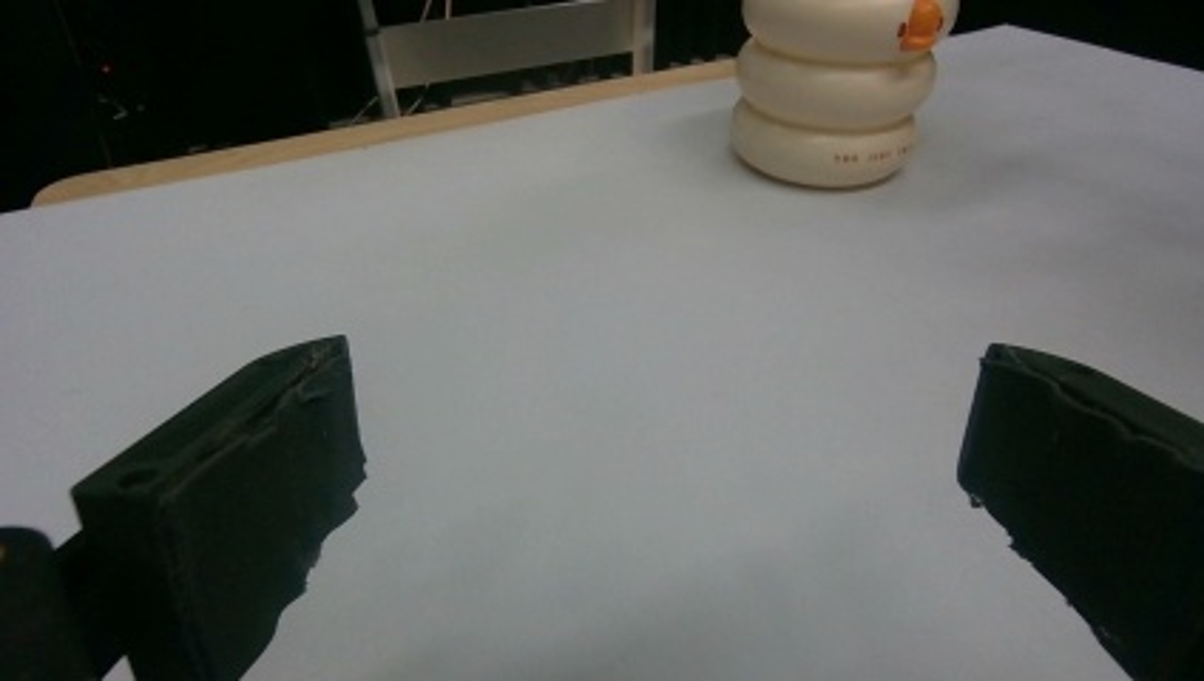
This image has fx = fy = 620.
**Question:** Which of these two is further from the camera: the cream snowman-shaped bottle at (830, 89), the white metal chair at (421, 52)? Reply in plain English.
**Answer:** The white metal chair, it's more distant.

